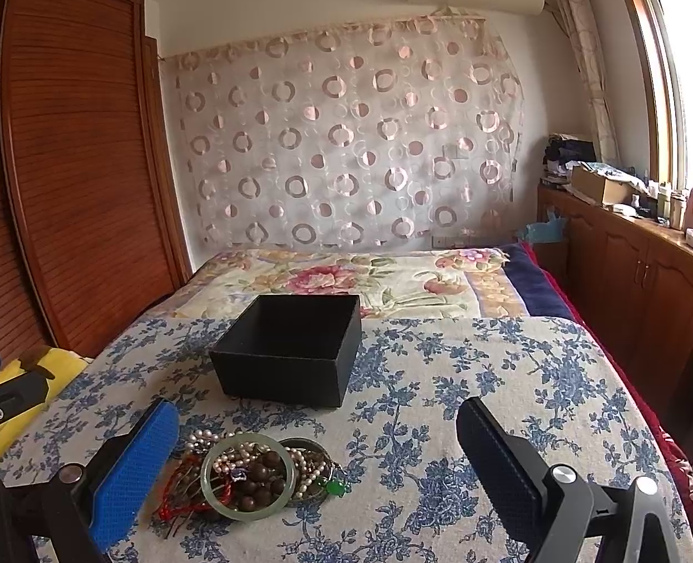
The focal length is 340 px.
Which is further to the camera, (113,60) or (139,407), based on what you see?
(113,60)

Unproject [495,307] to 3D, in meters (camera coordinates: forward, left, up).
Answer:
(1.027, -0.481, -0.076)

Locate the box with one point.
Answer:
(290, 351)

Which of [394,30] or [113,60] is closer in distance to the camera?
[113,60]

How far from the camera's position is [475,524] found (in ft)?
0.591

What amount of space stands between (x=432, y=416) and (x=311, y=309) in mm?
192

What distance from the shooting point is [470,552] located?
0.160 meters

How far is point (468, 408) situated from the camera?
0.098m

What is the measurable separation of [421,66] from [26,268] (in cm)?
219.7

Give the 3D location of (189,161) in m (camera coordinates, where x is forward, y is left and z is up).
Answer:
(2.136, 1.085, 0.871)

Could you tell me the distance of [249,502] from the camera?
0.201 m

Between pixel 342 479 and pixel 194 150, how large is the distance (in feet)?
7.879

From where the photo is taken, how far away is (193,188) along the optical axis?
2213 mm

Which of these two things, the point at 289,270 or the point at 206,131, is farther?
the point at 206,131

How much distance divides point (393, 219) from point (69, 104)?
1901 millimetres

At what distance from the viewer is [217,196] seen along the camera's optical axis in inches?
87.72

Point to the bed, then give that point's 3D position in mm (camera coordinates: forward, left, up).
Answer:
(394,469), at (236, -40, -144)

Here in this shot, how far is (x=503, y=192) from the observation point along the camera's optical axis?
2.014m

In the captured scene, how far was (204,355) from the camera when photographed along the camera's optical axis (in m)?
0.404
